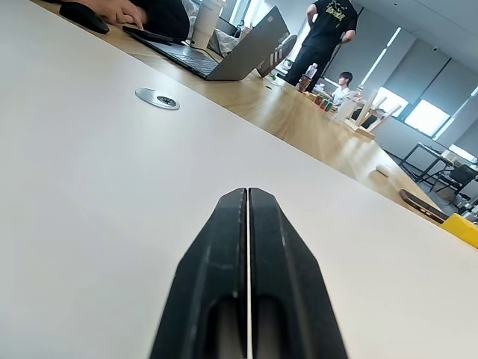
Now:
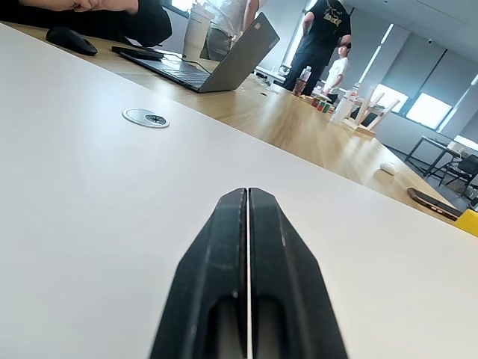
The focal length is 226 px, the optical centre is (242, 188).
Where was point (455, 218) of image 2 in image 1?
[442, 221]
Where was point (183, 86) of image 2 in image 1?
[191, 72]
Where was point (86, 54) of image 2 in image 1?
[98, 32]
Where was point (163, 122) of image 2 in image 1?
[174, 104]
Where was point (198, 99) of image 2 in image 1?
[205, 86]
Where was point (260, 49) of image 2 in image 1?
[270, 42]
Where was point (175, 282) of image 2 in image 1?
on the gripper
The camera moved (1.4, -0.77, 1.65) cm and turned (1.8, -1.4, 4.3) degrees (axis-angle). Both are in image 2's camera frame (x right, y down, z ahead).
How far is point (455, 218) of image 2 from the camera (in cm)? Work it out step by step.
Match in image 1: (442, 221)
Lens distortion: small
Without the rotation = (442, 221) rotated by (-1.8, 1.4, -4.3) degrees = (455, 213)
Parallax in y = 213 - 218 = -5 px, too small to triangulate
Estimated depth ≈ 48.5 cm
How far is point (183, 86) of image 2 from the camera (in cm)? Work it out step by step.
Match in image 1: (191, 72)
Lens distortion: small
Without the rotation = (191, 72) rotated by (-1.8, 1.4, -4.3) degrees = (189, 85)
Parallax in x = 189 - 183 = 6 px, too small to triangulate
Estimated depth ≈ 55.5 cm
